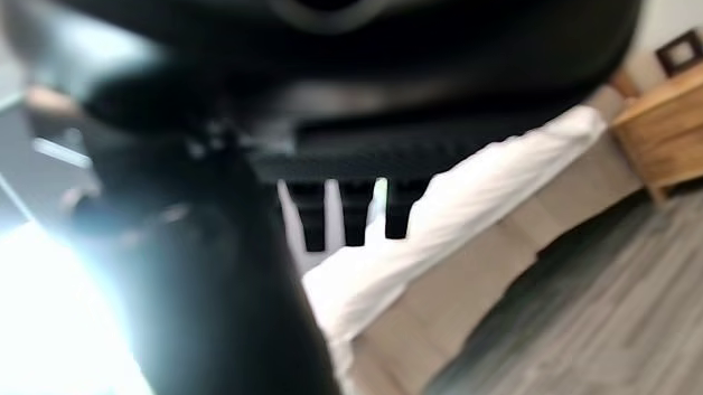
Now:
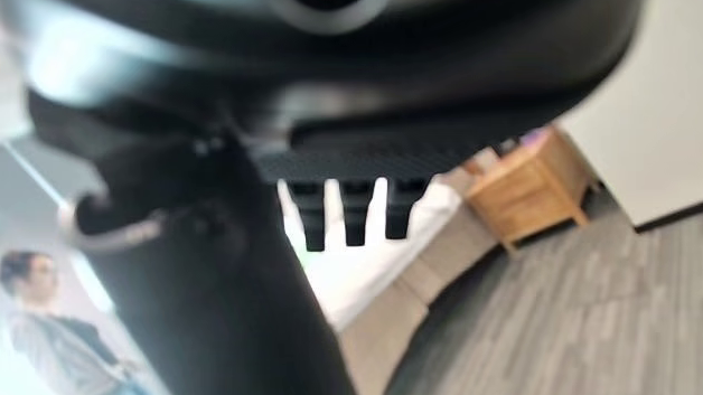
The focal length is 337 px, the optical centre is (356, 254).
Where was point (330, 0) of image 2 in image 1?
on the gripper
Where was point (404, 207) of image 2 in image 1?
on the gripper
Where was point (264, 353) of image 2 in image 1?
on the gripper
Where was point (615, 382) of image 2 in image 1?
out of view
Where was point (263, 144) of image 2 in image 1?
on the gripper
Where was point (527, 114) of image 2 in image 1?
on the gripper
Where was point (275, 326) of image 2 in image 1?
on the gripper
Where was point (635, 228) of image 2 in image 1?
out of view
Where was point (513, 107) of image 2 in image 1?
on the gripper
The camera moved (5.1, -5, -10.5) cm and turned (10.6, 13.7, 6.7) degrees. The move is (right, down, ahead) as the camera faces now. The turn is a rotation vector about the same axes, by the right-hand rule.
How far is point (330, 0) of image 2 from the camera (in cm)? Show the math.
In image 1: it moves with the camera, so can't triangulate
Estimated depth ≈ 4.9 cm
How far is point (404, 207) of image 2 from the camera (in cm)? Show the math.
In image 1: it moves with the camera, so can't triangulate
Estimated depth ≈ 13.1 cm
